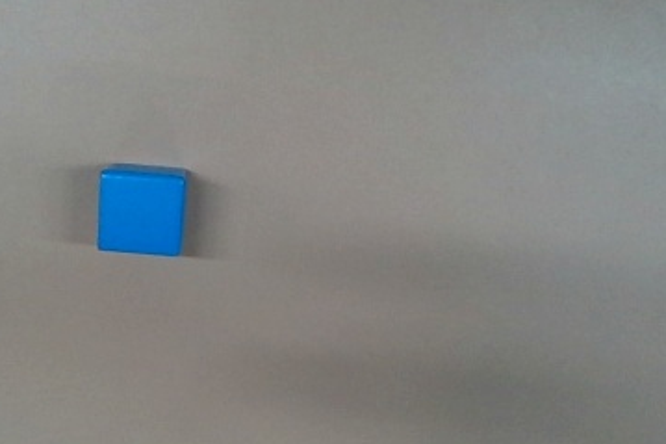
What's the camera depth reading for the blue block at 143,197 in mm? Answer in a sentence.
Answer:
Its depth is about 430 mm.
In this image, is the blue block at 143,197 narrower than 32 mm?
Answer:
Nope
